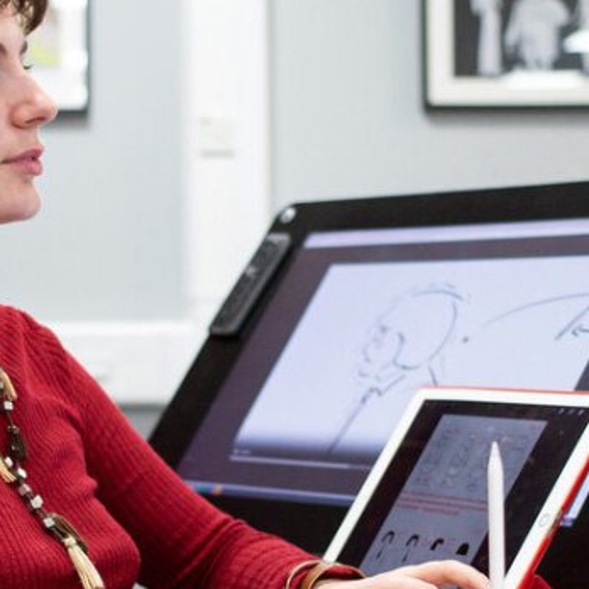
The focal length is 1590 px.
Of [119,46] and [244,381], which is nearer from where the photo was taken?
[244,381]

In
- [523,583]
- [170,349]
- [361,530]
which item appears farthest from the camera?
[170,349]

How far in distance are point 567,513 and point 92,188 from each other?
254 cm

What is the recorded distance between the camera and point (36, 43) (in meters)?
3.72

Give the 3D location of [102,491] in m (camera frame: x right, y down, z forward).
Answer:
(-0.17, 0.18, 1.42)

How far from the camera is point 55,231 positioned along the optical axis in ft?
12.2

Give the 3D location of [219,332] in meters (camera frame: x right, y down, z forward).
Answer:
(-0.09, 0.04, 1.80)

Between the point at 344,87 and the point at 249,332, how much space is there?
2057 mm

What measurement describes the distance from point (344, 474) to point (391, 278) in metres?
0.23

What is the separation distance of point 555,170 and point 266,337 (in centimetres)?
216

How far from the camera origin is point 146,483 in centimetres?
142

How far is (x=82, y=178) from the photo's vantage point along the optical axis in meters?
3.72

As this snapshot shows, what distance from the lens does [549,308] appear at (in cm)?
147

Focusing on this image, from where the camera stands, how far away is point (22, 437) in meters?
1.28

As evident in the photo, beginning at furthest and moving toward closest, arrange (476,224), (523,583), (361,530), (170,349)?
(170,349) > (476,224) > (361,530) > (523,583)

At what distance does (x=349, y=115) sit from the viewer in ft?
12.3

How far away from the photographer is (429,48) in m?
3.74

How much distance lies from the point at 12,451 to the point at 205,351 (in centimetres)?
57

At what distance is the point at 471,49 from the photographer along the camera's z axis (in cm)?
375

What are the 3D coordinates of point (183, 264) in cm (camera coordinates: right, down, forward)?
(-26, -7, 373)

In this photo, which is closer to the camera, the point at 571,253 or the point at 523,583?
the point at 523,583

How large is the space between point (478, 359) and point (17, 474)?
49cm

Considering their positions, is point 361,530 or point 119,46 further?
point 119,46
